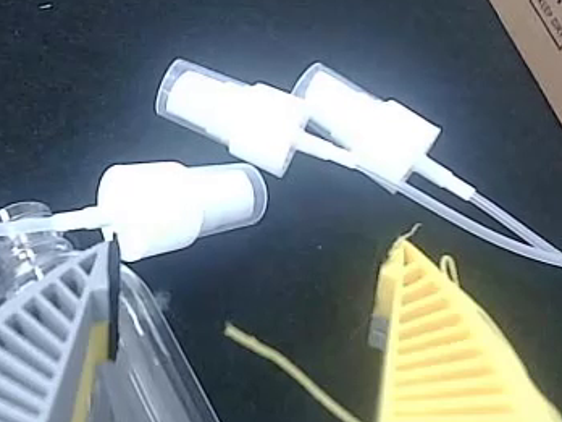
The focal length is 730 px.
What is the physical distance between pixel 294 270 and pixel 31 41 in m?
0.108

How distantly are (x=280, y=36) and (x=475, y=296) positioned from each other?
10.5cm

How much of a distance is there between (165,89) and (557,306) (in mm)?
125

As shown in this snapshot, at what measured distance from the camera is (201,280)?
0.197m

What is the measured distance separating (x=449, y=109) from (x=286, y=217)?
7.3 centimetres

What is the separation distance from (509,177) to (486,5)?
0.255 feet

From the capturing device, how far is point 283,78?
0.237 m

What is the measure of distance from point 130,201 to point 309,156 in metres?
0.071

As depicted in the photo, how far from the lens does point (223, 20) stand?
24.7cm

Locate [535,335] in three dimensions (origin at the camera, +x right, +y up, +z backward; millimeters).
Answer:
(68, -33, -209)

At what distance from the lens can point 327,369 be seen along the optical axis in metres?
0.193

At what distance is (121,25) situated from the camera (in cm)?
23.4

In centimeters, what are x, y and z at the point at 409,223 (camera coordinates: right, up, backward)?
(3.7, -0.4, -21.9)

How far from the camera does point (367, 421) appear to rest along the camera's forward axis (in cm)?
18.6

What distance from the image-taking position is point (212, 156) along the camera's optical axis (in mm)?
211

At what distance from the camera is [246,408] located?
0.600ft

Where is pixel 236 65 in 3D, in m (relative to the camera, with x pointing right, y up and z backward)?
(-0.014, 0.047, -0.236)

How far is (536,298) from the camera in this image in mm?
216
